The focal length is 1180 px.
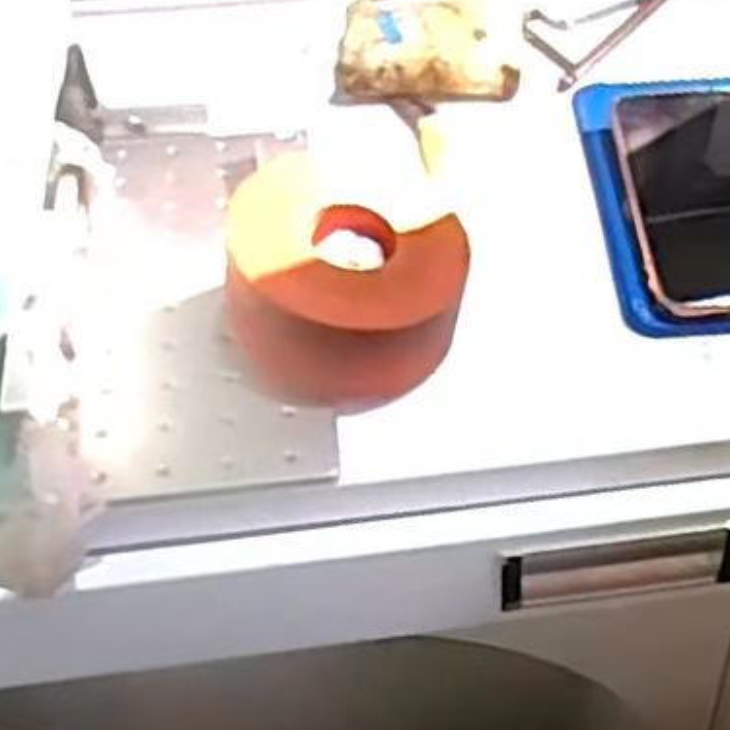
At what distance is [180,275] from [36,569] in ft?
0.62

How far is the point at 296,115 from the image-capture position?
66.4 centimetres

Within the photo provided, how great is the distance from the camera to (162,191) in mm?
620

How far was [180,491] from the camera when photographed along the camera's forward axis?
470 millimetres

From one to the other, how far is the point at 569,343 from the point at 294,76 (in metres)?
0.27

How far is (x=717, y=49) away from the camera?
0.67 m

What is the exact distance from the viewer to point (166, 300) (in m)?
0.56

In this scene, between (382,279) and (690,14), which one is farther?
(690,14)

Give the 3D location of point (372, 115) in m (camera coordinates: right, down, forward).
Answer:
(0.007, -0.130, 0.666)

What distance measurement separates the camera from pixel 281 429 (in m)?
0.49

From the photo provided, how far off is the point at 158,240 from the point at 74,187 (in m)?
0.04

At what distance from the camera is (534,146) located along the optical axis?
62.9cm

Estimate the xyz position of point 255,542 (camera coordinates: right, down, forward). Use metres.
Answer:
(-0.044, 0.073, 0.486)

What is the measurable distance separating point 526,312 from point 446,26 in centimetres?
21.0

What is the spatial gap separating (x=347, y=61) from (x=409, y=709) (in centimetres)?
63.4

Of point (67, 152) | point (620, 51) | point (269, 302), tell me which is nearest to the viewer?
point (269, 302)

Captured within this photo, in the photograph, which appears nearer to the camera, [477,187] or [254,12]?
[477,187]

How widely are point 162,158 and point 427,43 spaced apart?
0.500ft

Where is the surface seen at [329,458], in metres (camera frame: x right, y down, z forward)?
(-0.013, 0.038, 0.478)

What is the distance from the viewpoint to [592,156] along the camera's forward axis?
24.69 inches

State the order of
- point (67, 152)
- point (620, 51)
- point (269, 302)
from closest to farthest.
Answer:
point (269, 302) → point (67, 152) → point (620, 51)

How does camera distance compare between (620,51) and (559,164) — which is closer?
(559,164)

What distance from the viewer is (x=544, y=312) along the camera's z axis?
0.53m
